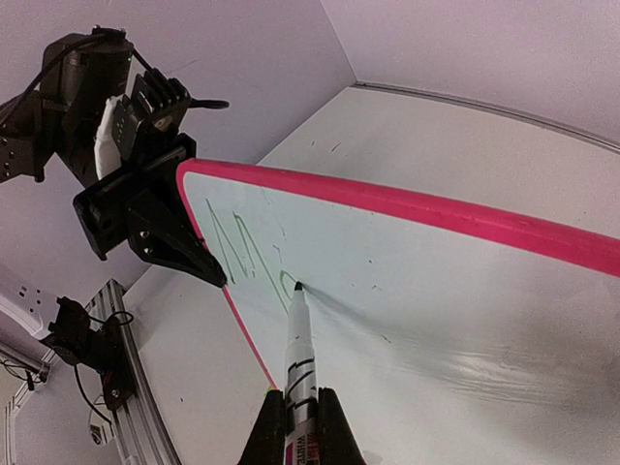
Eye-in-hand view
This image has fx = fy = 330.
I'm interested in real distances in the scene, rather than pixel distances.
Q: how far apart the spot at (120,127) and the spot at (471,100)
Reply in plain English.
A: The distance separating the spot at (120,127) and the spot at (471,100) is roughly 59.3 cm.
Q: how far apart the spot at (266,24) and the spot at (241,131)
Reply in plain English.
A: The distance separating the spot at (266,24) and the spot at (241,131) is roughly 23.8 cm.
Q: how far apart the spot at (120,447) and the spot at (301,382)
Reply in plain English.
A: The distance separating the spot at (120,447) and the spot at (301,382) is roughly 48.6 cm.
